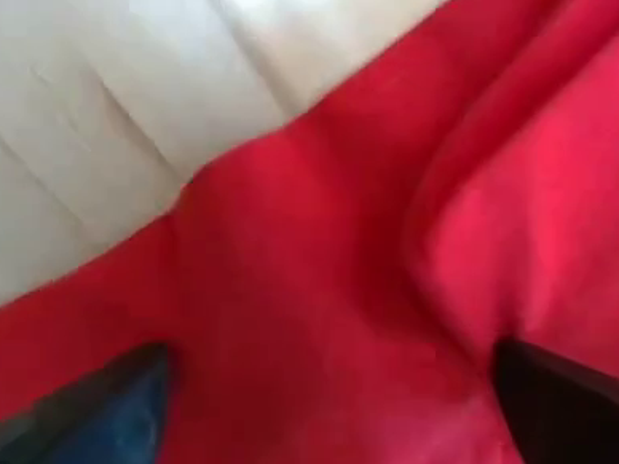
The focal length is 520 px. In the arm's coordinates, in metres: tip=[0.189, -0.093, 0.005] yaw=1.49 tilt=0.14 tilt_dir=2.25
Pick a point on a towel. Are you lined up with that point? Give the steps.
Towel: pixel (315, 225)
Where the gripper would land: (336, 360)
Gap right in the image: about -0.004 m
Gap up in the image: about 0.028 m
Image right, in the arm's axes = (cos(yaw), sin(yaw)) = (cos(1.49), sin(1.49)) = (0.081, 0.997)
Image up, in the arm's axes = (-sin(yaw), cos(yaw)) = (-0.997, 0.081)
Move = gap right * image right + gap up * image up = -0.004 * (0.081, 0.997) + 0.028 * (-0.997, 0.081) = (-0.028, -0.002) m
Target = tip + move = (0.189, -0.093) + (-0.028, -0.002) = (0.161, -0.095) m
Distance to move = sqrt((-0.028)^2 + (-0.002)^2) = 0.028 m
Lined up (within 0.02 m)? 0.028 >= 0.02, so no
